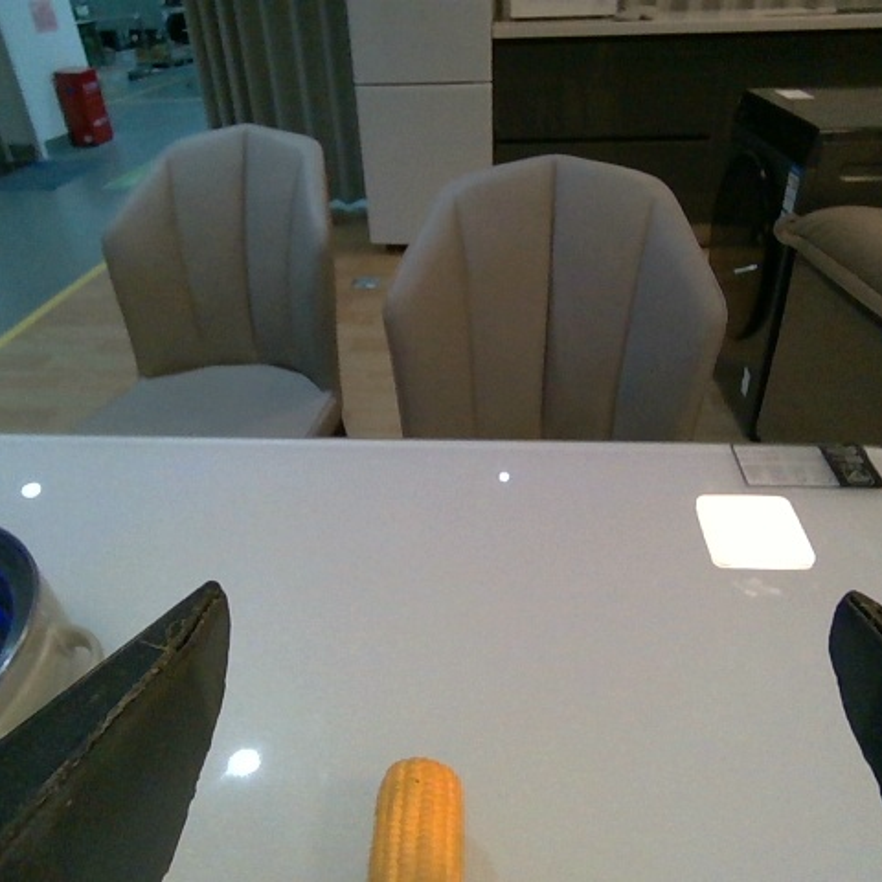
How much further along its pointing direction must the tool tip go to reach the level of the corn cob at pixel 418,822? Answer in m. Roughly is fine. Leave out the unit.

0.15

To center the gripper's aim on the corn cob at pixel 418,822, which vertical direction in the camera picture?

down

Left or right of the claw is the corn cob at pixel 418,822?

left

